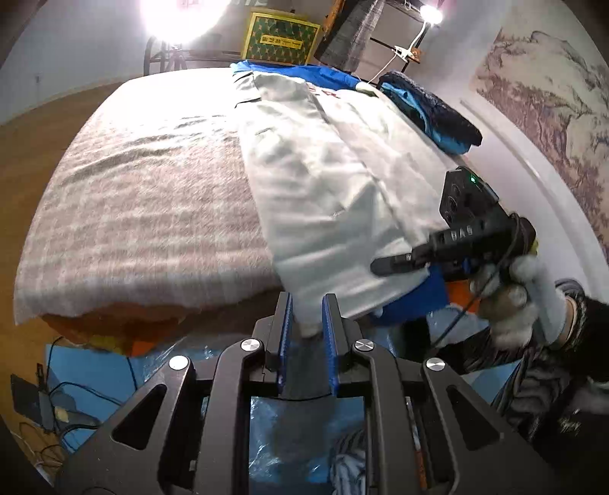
Between pixel (132, 264) and pixel (386, 51), what's closest to the camera? Pixel (132, 264).
Can you see the bed? Yes.
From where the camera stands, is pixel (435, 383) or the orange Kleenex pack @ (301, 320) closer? Not in frame.
